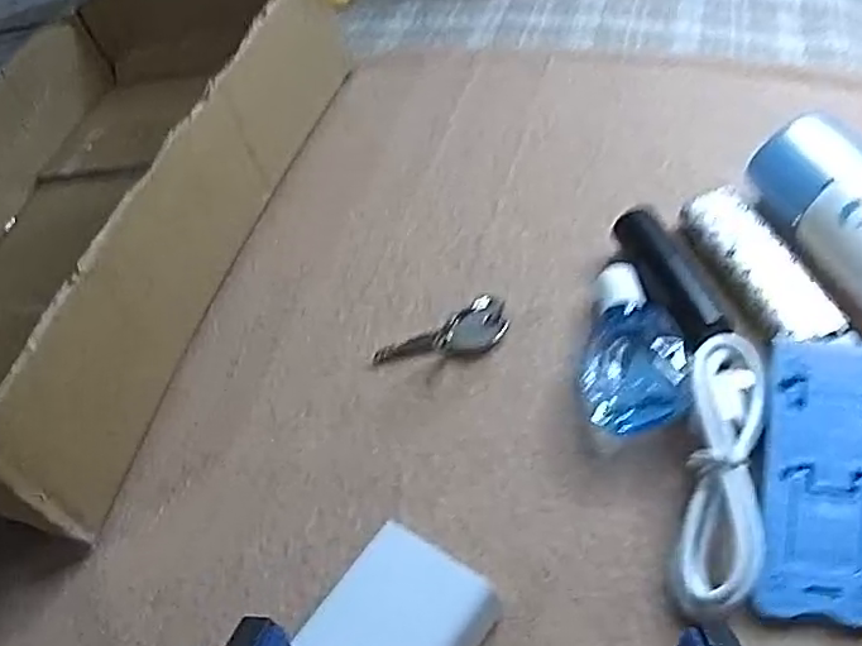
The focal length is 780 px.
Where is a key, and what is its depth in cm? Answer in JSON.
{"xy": [453, 336], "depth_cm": 24.5}
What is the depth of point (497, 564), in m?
0.21
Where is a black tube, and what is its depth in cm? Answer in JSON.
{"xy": [667, 267], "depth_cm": 23.0}
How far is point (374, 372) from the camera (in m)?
0.25
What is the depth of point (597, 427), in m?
0.22
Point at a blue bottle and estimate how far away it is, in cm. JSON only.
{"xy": [623, 374], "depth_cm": 21.7}
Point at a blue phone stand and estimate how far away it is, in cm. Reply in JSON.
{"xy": [832, 475], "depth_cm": 19.0}
